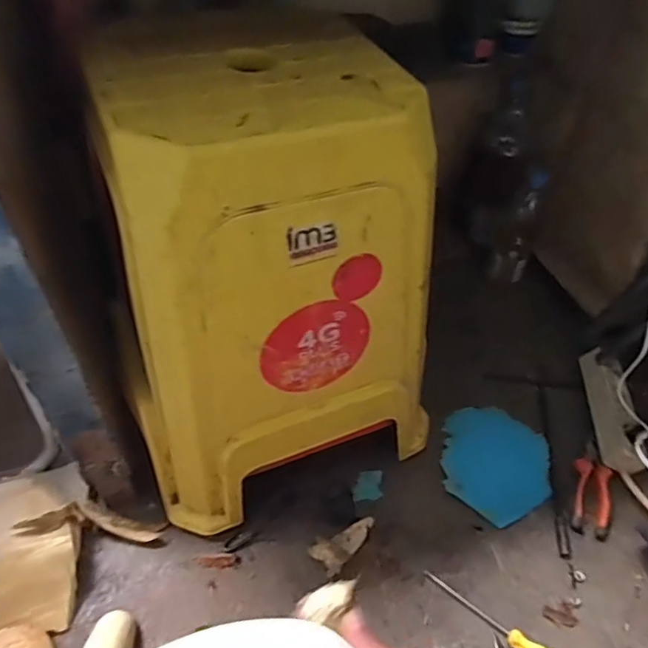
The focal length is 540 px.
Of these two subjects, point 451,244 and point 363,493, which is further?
point 451,244

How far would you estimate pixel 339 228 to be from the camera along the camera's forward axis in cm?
46.9

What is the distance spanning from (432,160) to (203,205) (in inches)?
8.32

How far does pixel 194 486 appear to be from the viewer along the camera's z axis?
0.642m

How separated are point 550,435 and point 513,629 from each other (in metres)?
0.294

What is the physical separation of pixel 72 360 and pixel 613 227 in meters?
0.767

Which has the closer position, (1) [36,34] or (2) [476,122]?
(1) [36,34]

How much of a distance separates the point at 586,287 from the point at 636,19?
396 millimetres

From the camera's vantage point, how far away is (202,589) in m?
0.640

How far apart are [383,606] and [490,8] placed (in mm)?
847

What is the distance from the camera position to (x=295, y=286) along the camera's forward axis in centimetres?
49.1

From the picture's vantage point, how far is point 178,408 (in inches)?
21.40

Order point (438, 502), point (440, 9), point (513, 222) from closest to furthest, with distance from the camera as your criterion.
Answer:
point (438, 502)
point (440, 9)
point (513, 222)

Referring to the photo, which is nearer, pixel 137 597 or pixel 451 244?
pixel 137 597

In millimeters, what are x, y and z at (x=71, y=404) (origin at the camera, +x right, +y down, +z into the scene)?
(-256, 83, 572)

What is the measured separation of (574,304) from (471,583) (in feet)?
1.653

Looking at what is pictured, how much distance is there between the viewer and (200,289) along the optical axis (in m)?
0.451

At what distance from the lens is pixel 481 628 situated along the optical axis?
0.606m

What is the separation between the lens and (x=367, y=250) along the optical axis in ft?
1.634

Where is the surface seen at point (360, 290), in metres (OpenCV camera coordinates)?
(0.037, -0.033, 0.527)

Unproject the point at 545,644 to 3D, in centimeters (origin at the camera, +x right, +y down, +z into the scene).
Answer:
(25.5, 37.0, 59.3)

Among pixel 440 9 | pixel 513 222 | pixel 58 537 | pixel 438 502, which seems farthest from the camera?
pixel 513 222

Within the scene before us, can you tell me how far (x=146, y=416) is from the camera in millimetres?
604
